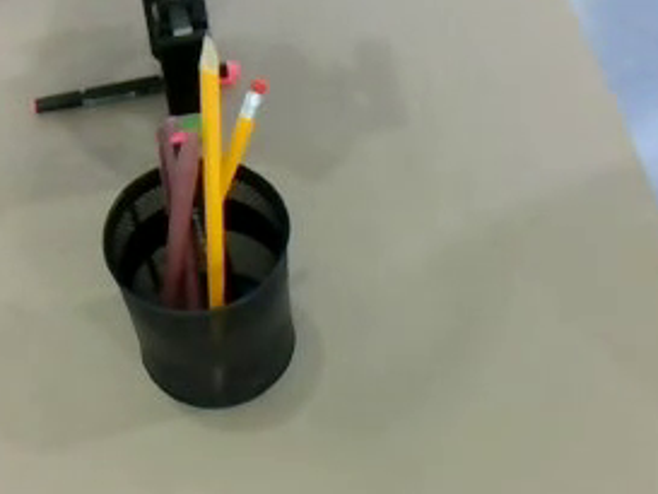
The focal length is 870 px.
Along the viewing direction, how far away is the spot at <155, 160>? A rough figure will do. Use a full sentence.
Along the camera's viewing axis, the spot at <155, 160> is 528 millimeters out.

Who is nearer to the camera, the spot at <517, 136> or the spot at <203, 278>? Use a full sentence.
Between the spot at <517, 136> and the spot at <203, 278>, the one that comes first in depth is the spot at <203, 278>.

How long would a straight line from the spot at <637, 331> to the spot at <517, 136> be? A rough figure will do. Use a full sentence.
Measured point to point, the spot at <637, 331> and the spot at <517, 136> are 148 millimeters apart.

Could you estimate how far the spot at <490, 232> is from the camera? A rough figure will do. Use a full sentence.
From where the picture was taken, the spot at <490, 232> is about 500 millimeters away.

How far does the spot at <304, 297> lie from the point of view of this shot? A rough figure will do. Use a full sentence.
The distance from the camera to the spot at <304, 297> is 474 millimeters.

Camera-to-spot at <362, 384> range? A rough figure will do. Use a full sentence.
The depth of the spot at <362, 384> is 445 millimeters.

